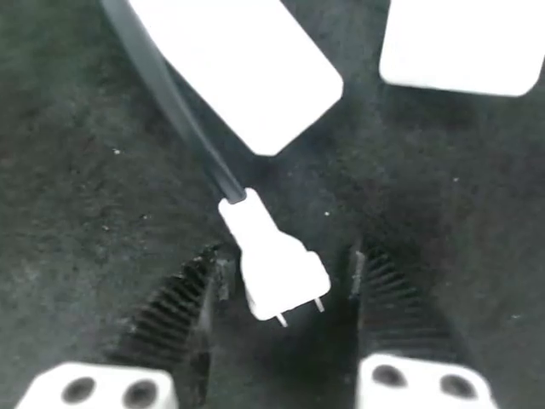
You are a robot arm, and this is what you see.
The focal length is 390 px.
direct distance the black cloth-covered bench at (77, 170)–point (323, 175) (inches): 2.6
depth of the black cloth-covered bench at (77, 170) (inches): 4.0
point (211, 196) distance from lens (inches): 4.3
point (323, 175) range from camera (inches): 4.4
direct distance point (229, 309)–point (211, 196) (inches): 1.5
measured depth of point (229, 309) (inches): 4.9
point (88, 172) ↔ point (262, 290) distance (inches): 2.2
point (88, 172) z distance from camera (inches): 4.0
